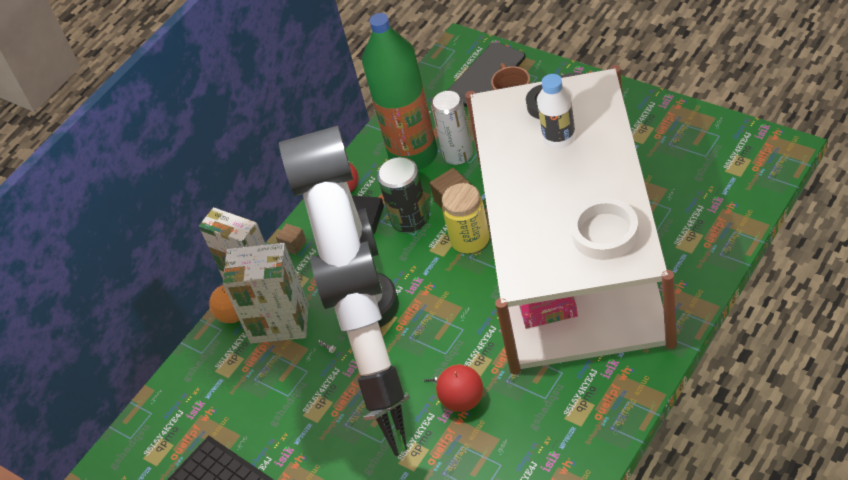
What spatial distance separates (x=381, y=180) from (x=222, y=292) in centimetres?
31.2

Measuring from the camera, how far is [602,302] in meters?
2.078

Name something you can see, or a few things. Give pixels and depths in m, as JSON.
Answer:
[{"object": "block", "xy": [292, 238], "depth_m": 2.242}, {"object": "jar", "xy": [465, 218], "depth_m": 2.130}]

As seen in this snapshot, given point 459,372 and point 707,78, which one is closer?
point 459,372

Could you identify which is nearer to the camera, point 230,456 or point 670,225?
point 230,456

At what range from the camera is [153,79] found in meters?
2.374

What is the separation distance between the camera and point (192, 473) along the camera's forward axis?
200.1 cm

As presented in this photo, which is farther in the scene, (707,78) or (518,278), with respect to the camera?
(707,78)

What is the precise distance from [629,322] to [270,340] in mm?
568

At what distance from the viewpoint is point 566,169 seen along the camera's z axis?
2.051 metres

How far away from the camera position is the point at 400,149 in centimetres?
229.9

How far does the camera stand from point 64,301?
237.6 cm

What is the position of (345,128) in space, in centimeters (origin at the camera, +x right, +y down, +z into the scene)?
(-17.2, -24.4, 294.9)

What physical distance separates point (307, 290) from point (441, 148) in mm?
344

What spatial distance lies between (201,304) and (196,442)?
699mm

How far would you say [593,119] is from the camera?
2108 mm

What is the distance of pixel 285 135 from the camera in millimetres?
2768

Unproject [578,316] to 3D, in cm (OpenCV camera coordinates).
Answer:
(23.7, 11.7, 206.8)
